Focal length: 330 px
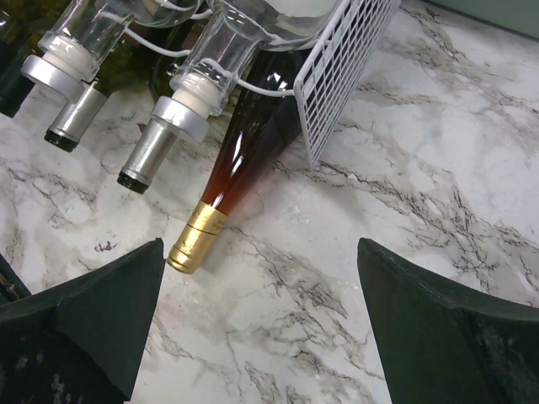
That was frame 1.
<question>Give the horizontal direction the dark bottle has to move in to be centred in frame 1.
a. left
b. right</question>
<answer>b</answer>
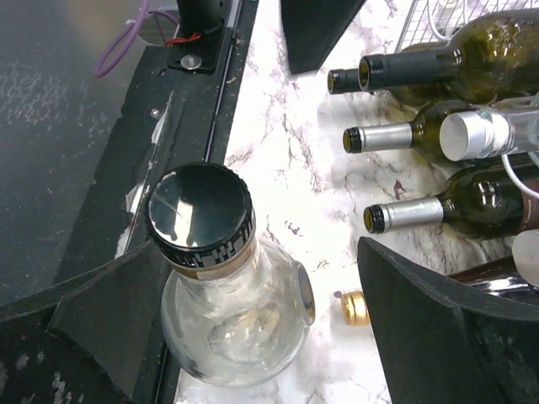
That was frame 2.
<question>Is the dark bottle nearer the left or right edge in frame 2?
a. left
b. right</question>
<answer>b</answer>
